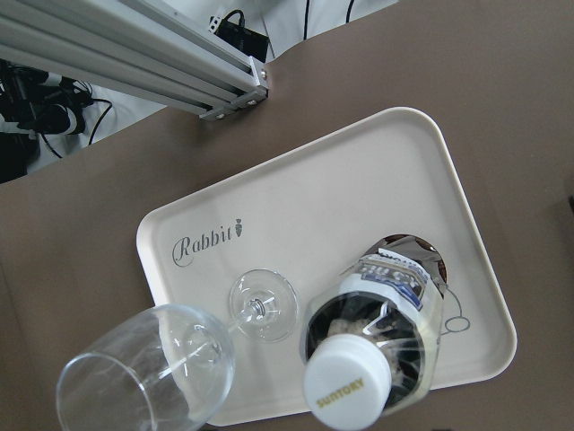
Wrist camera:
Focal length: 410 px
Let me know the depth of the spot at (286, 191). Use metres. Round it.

0.37

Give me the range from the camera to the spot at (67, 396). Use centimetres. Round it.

21

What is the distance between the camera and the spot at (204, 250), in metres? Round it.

0.41

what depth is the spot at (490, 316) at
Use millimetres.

320

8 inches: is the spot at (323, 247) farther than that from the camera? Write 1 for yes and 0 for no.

1

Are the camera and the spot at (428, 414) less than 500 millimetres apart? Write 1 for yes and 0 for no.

1

